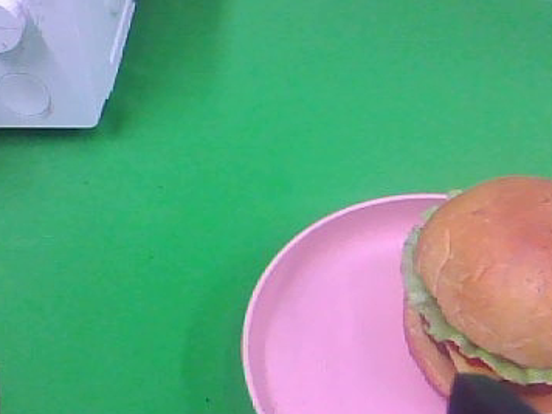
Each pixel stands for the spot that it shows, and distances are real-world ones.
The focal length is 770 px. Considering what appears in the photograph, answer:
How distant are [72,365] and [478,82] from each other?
340 mm

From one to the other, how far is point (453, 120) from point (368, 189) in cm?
8.9

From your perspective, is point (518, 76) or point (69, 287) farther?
point (518, 76)

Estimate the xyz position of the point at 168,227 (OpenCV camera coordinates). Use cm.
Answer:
(-6.7, 1.2, 47.7)

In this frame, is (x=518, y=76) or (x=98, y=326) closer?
(x=98, y=326)

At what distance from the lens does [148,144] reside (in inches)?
20.77

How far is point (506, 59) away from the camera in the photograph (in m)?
0.577

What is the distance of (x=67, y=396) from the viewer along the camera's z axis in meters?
0.400

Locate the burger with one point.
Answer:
[538,276]

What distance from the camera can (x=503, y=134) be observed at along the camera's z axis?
526mm

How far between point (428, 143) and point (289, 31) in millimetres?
157

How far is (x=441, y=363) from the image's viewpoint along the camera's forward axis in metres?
0.371

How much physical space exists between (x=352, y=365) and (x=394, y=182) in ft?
0.458

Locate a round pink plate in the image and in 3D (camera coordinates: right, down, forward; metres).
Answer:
[329, 372], at (0.028, 0.086, 0.402)

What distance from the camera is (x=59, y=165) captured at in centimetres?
51.9

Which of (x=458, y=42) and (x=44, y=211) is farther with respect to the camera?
(x=458, y=42)

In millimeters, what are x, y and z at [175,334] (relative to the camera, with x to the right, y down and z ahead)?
(-55, 70, 424)

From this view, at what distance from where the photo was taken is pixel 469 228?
353 millimetres

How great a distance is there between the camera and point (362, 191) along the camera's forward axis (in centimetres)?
49.3
